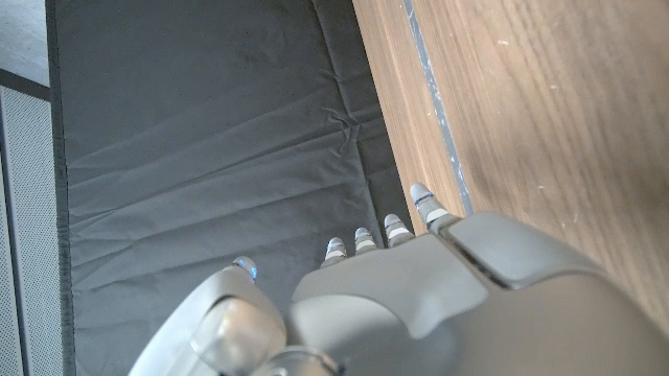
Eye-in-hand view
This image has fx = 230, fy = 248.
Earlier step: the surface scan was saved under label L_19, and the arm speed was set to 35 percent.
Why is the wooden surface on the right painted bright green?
It isn't green; the wooden surface is brown.
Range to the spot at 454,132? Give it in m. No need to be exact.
0.23 metres.
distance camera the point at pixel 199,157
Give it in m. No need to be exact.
0.55 metres.
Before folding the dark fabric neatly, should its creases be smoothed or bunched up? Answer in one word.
Smoothed
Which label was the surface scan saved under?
The surface scan was saved under label L_19.
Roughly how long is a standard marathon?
About 42 kilometres
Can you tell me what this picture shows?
A grey robotic hand is held over a creased dark fabric, next to a brown wood-grain surface with a thin strip running along it.
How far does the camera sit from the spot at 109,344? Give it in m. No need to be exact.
0.51 metres.
